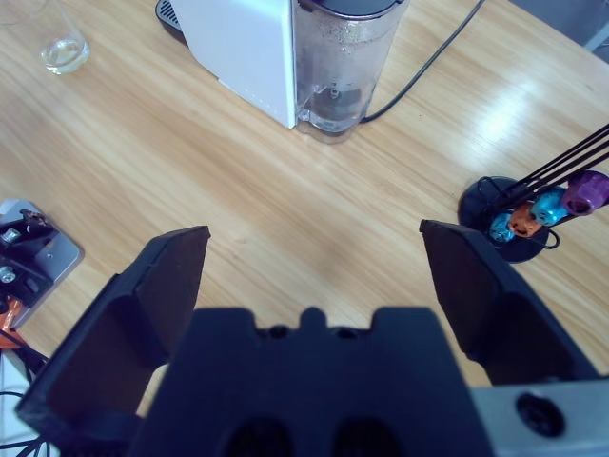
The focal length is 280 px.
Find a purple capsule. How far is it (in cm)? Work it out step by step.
Location: (586, 194)
Edges: (585, 170), (585, 214)
Apparent size = 214 - 170 = 44 px
True size ≈ 3.5 cm
Depth = focal length × true size / apparent size = 280 × 3.5 / 44 = 22.3 cm
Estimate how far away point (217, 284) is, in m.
0.32
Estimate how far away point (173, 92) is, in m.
0.38
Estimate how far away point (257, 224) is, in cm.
33.7
